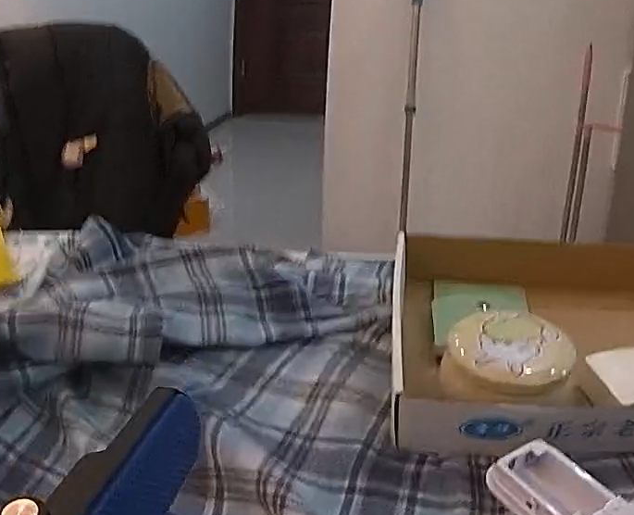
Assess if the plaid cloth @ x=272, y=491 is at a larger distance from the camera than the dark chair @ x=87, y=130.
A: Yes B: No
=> B: No
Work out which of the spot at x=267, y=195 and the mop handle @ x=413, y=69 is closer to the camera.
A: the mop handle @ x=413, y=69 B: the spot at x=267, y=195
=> A: the mop handle @ x=413, y=69
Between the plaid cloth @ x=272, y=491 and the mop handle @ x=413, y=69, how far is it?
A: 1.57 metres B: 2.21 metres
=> A: 1.57 metres
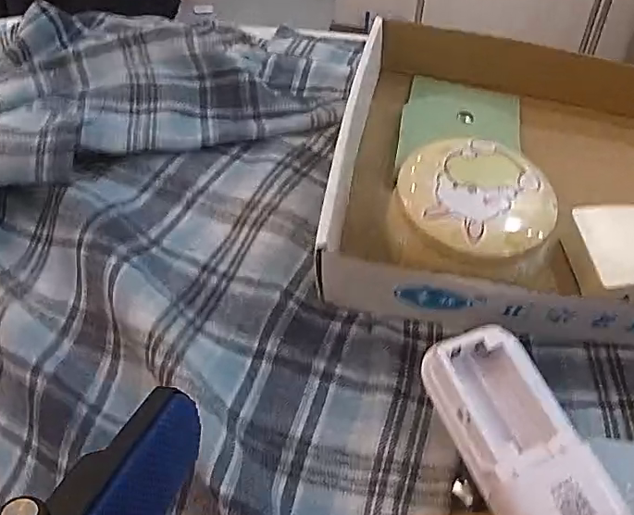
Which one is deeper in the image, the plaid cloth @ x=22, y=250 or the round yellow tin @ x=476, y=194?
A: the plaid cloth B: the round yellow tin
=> A: the plaid cloth
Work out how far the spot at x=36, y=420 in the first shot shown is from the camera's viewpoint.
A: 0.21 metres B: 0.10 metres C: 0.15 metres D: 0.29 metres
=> D: 0.29 metres
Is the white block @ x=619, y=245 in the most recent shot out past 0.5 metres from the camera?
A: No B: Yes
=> A: No
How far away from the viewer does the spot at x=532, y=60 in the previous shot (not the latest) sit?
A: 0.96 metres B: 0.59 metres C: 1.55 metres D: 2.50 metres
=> C: 1.55 metres
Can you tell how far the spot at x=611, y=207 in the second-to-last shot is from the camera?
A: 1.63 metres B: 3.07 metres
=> A: 1.63 metres
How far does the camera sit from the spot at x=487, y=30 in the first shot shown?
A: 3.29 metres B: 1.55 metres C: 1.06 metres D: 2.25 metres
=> B: 1.55 metres
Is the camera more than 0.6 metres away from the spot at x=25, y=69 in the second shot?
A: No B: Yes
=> A: No
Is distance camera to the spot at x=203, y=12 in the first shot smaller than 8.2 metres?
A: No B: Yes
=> B: Yes
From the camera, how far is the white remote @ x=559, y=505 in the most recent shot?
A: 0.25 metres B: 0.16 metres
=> B: 0.16 metres
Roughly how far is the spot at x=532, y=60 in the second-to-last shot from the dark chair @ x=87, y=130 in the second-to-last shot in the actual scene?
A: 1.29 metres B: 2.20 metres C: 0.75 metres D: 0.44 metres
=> A: 1.29 metres
